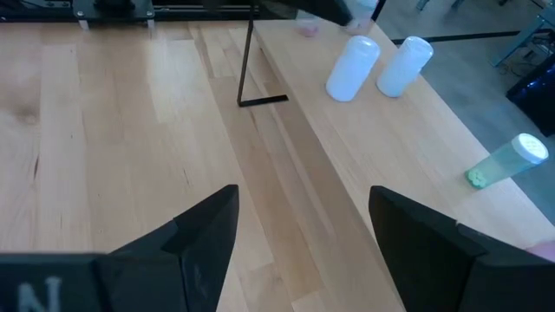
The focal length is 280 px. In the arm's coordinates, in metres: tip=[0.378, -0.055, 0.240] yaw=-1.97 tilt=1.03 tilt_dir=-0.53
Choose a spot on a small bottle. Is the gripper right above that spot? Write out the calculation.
Small bottle: at (523, 152)
Spot straight below the gripper: (241, 308)
Error right in the picture ≈ 0.211 m
Error up in the picture ≈ 0.092 m
Picture right, in the arm's axes = (cos(yaw), sin(yaw)) = (cos(-1.97), sin(-1.97)) = (-0.389, -0.921)
Picture up, in the arm's axes = (-sin(yaw), cos(yaw)) = (0.921, -0.389)
Move = error right * picture right + error up * picture up = 0.211 * (-0.389, -0.921) + 0.092 * (0.921, -0.389) = (0.003, -0.230) m
Target = tip + move = (0.378, -0.055) + (0.003, -0.230) = (0.381, -0.285) m
Distance to move = sqrt(0.003^2 + (-0.230)^2) = 0.230 m
Lined up (within 0.02 m)? 0.230 >= 0.02, so no
